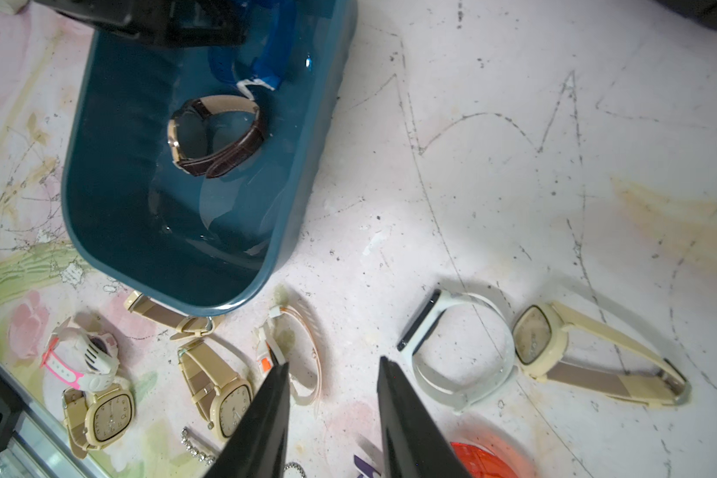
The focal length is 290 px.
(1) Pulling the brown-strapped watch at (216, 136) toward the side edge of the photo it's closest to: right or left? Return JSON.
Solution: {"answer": "left"}
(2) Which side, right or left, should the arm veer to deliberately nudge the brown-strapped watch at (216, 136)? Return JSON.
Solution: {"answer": "left"}
